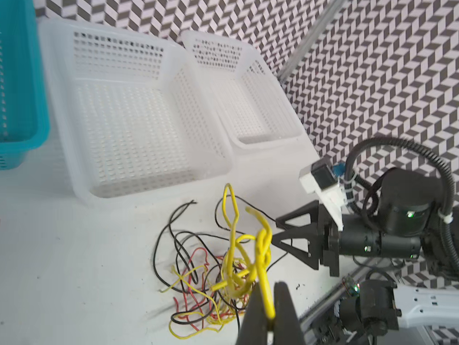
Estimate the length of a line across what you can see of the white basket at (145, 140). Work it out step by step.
Real size ≈ 27.4 cm
Edges: (57, 121), (199, 84)
Size in pixels = √((199 − 57)² + (121 − 84)²) = 147 px
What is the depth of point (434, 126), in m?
0.659
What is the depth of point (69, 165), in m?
0.326
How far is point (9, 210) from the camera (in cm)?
34.9
